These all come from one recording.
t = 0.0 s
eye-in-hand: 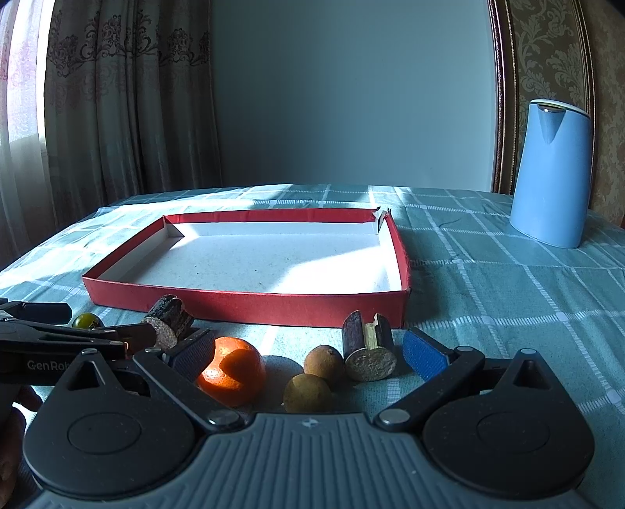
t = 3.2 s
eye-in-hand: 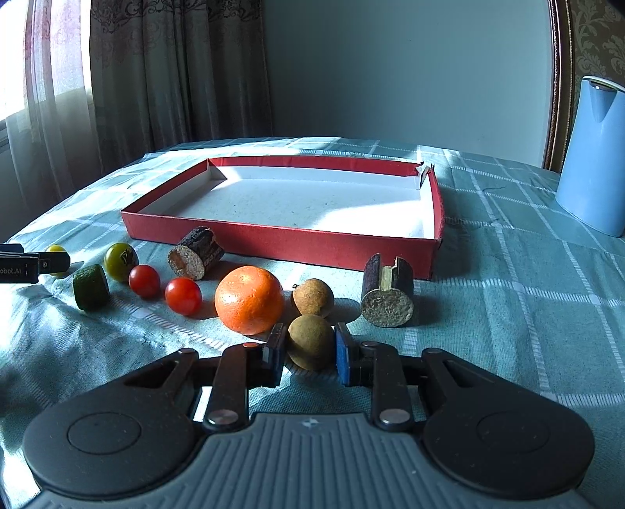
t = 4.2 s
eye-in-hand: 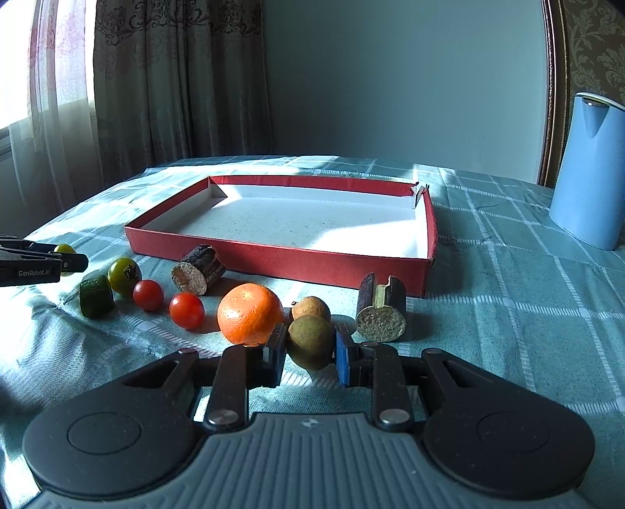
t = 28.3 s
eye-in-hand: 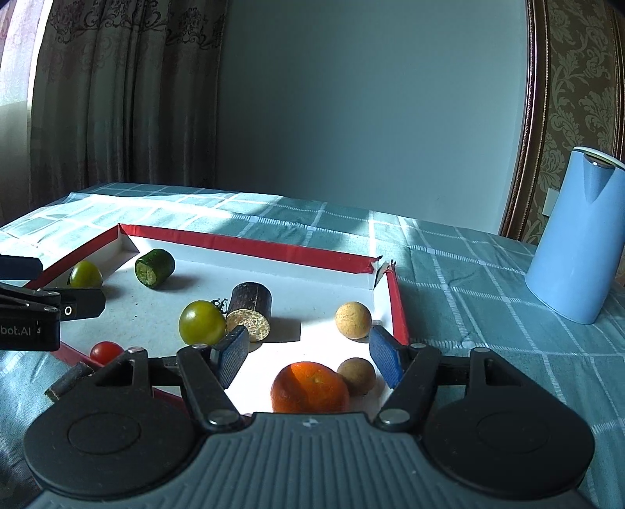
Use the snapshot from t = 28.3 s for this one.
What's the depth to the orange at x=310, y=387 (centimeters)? 14.6cm
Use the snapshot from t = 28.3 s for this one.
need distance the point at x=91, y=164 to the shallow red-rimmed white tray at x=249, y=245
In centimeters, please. 83.0cm
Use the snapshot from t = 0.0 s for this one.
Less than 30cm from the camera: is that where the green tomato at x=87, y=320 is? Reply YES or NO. YES
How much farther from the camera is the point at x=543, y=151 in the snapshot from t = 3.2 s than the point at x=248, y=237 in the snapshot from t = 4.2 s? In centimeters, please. 35.6cm
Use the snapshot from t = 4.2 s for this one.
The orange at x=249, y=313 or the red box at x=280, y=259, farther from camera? The red box
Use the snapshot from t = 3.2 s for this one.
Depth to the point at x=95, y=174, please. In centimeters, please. 77.0cm
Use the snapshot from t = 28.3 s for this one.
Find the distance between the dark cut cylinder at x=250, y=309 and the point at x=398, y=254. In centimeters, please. 25.7cm
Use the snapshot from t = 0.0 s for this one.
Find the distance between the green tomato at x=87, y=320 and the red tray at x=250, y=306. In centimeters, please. 14.3cm
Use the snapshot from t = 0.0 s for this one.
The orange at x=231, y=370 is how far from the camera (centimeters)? 15.4cm
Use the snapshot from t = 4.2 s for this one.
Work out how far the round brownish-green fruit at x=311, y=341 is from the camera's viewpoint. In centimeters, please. 12.6cm
